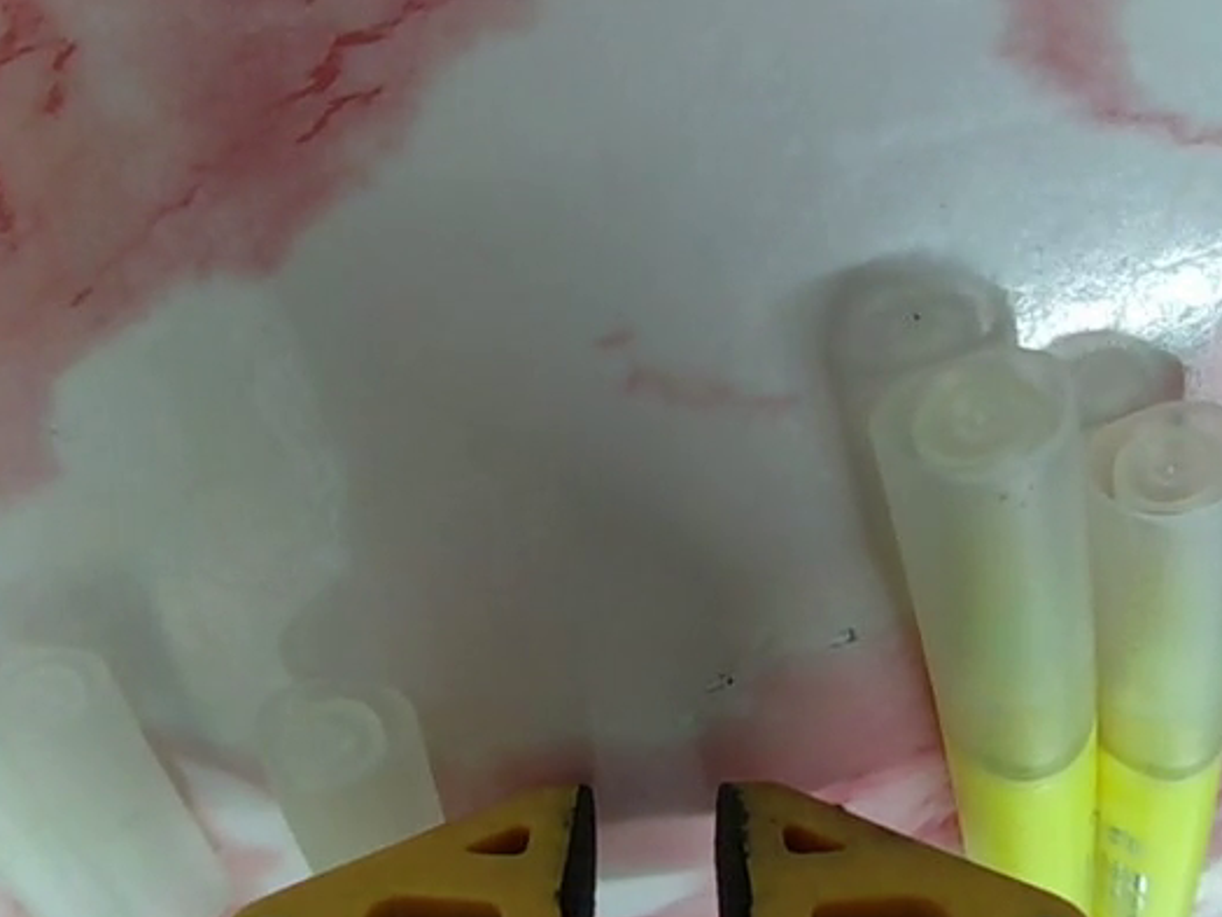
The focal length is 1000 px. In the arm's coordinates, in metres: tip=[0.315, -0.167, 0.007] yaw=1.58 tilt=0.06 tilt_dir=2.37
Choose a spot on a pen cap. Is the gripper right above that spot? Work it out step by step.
Pen cap: at (1167, 472)
Where the gripper would land: (681, 797)
Gap right in the image ~ 0.038 m
Gap up in the image ~ 0.043 m
Image right, in the arm's axes = (cos(yaw), sin(yaw)) = (cos(1.58), sin(1.58)) = (-0.009, 1.000)
Image up, in the arm's axes = (-sin(yaw), cos(yaw)) = (-1.000, -0.009)
Move = gap right * image right + gap up * image up = 0.038 * (-0.009, 1.000) + 0.043 * (-1.000, -0.009) = (-0.043, 0.038) m
New position = tip + move = (0.315, -0.167) + (-0.043, 0.038) = (0.272, -0.129) m
Distance to move = sqrt((-0.043)**2 + 0.038**2) = 0.057 m
Lined up (within 0.02 m)? 0.057 >= 0.02, so no
